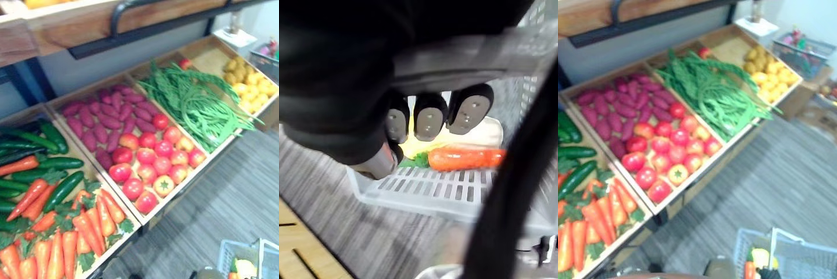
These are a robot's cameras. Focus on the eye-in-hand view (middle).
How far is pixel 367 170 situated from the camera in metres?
0.092

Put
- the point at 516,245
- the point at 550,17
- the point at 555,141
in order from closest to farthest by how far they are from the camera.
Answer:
the point at 555,141
the point at 516,245
the point at 550,17

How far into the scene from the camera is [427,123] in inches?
4.05

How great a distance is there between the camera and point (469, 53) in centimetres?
6.9

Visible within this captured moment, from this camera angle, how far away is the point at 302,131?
6.1 cm

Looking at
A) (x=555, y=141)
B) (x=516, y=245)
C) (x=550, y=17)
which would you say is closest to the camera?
(x=555, y=141)

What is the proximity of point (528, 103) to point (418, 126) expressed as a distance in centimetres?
19.7

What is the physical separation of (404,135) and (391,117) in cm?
1.9

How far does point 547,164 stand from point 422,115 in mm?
57

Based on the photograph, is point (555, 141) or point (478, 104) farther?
point (478, 104)

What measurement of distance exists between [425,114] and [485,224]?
0.192ft

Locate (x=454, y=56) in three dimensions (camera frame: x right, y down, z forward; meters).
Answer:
(0.013, -0.031, 0.069)

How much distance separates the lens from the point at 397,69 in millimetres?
69

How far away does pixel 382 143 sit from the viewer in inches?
3.34

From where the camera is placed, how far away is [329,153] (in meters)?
0.070

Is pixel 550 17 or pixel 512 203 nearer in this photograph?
pixel 512 203

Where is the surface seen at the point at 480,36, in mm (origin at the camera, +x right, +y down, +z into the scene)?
(22, -36, 66)

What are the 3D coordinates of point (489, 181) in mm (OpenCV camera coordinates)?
(109, 65, 284)

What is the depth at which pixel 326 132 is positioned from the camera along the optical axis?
6.2 cm

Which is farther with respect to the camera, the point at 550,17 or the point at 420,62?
the point at 550,17

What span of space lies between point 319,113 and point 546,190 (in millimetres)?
239

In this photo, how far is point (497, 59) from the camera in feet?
0.230
